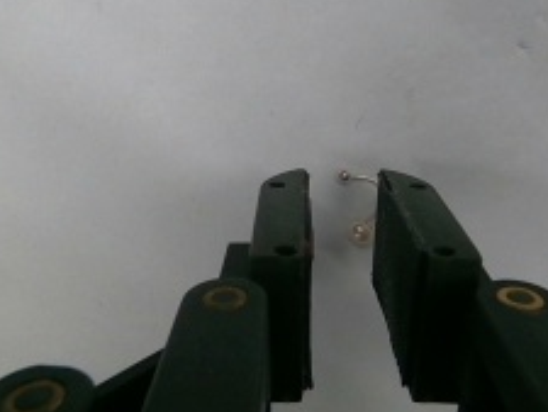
What's the camera depth reading for the spot at <490, 181> in cm?
Answer: 11.4 cm
What's the camera depth reading for the spot at <23, 174> in cm?
Answer: 12.7 cm
What's the camera depth reading for the spot at <108, 23> in cm?
Answer: 11.6 cm
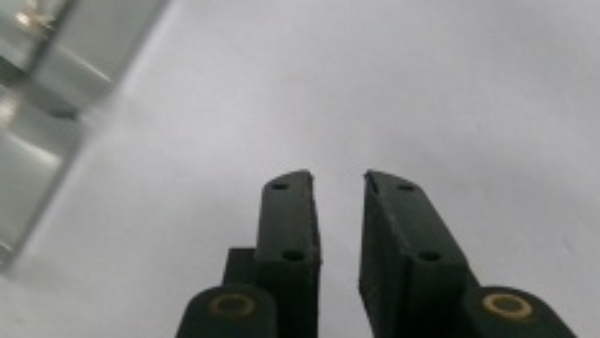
What's the camera depth reading for the spot at <529, 21> in cm?
Answer: 14.6 cm
What's the camera depth reading for the spot at <211, 55> in cm?
Answer: 15.1 cm
What's the camera depth reading for the spot at <580, 280> in cm?
Answer: 15.1 cm
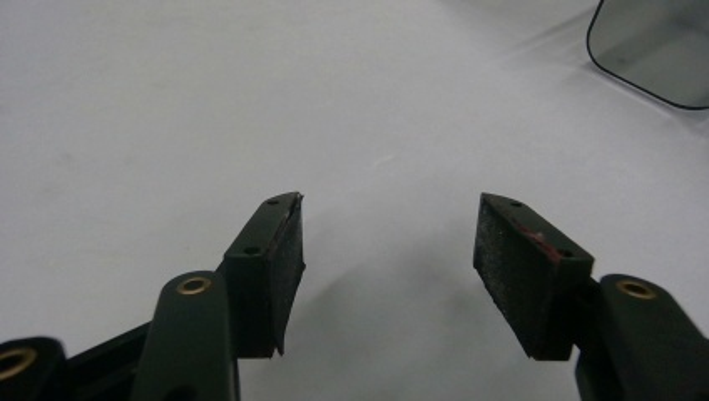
What's the camera depth reading for the spot at <106, 368> in cm?
Answer: 6.0 cm
What's the camera depth reading for the spot at <534, 328> in cm?
Answer: 7.1 cm
What's the camera depth reading for the spot at <534, 350> in cm?
Answer: 7.1 cm
